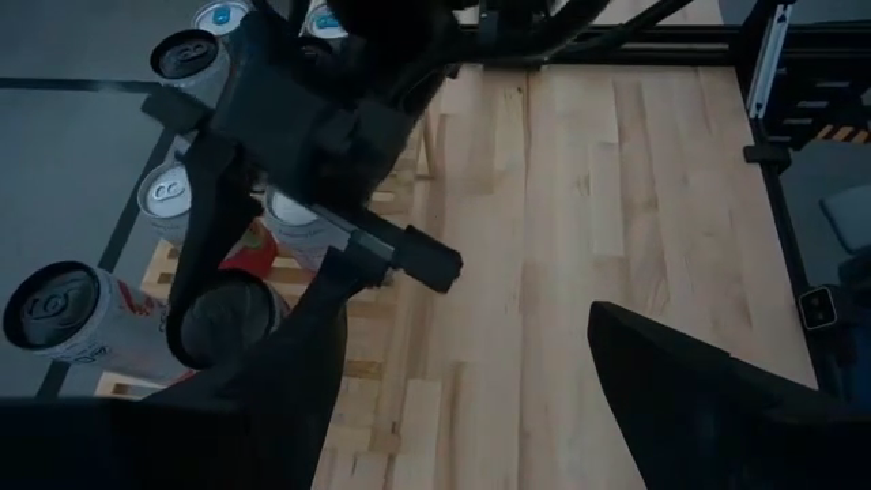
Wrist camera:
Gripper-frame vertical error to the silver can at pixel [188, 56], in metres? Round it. Move 0.08 meters up.
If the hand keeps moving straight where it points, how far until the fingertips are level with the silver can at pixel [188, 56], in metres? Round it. 0.28 meters from the fingertips.
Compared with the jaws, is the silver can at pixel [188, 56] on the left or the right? From what I can see, left.
